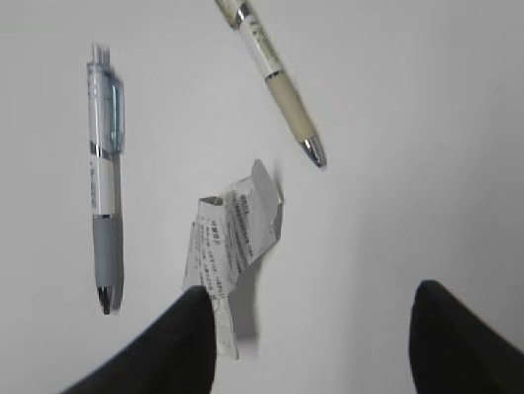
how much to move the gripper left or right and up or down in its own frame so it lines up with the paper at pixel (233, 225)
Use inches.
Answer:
left by 1.4 in, down by 1.0 in
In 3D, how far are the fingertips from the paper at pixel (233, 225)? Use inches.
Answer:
4.8 in
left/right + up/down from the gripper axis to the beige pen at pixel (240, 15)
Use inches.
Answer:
left by 1.4 in, up by 2.5 in
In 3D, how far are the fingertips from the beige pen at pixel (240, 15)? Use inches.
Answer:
7.6 in
